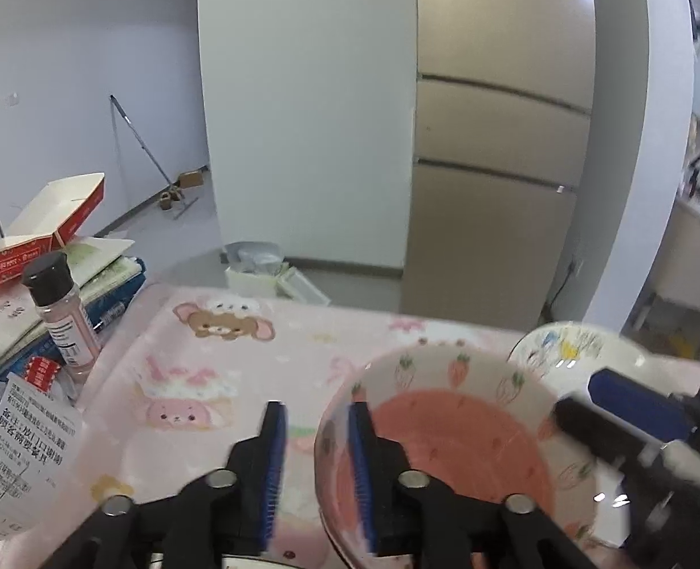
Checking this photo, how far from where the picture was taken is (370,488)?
7.3 cm

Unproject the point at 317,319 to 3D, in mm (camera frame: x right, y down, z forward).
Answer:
(-28, 30, 303)

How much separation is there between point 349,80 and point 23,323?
1419mm

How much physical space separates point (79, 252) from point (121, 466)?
0.259 m

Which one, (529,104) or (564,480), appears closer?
(564,480)

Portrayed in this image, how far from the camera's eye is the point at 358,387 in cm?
14.1

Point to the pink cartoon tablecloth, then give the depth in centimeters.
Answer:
(215, 370), 24.5 centimeters

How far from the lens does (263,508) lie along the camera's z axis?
0.226 feet

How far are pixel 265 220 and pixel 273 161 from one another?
31.7 centimetres

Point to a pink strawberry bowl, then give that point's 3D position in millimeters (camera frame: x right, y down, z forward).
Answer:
(455, 450), at (54, 81, 155)

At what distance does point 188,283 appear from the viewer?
1657 mm

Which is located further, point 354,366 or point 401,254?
point 401,254

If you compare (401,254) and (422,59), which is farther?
(401,254)

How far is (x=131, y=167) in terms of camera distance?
93.26 inches

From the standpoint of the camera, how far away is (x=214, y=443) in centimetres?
19.2

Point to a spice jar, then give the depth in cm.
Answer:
(61, 319), 19.1 cm

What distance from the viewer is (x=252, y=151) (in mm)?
1509

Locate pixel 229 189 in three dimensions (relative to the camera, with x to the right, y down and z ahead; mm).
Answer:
(-587, -483, 1630)

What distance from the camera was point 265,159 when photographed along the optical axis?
5.010ft
